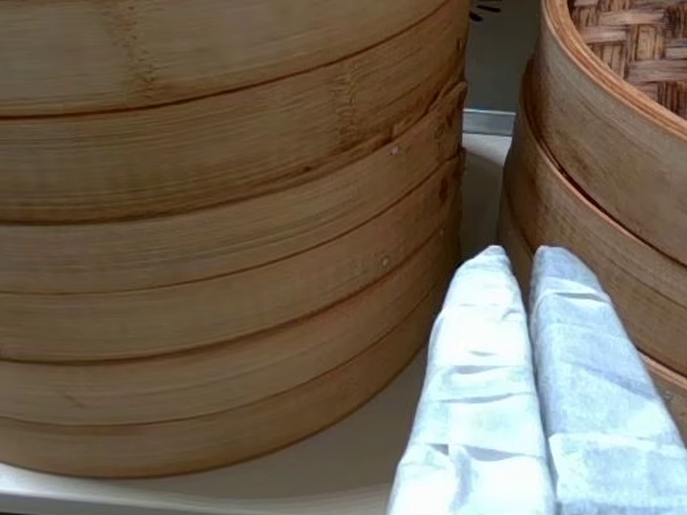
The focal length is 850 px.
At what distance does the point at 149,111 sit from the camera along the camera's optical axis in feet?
0.723

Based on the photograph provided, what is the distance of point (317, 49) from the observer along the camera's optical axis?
0.227 m

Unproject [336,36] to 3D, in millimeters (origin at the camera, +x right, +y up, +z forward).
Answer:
(-1, 58, 228)

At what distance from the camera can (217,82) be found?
0.724ft

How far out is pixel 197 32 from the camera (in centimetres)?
21.1

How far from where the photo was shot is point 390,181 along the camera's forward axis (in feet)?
0.906

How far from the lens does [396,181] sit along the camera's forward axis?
27.7 cm

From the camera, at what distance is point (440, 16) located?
0.256 metres

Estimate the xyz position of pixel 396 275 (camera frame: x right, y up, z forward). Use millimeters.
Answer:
(20, -7, 306)

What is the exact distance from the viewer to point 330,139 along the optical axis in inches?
9.76

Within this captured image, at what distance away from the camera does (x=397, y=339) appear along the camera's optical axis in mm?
333
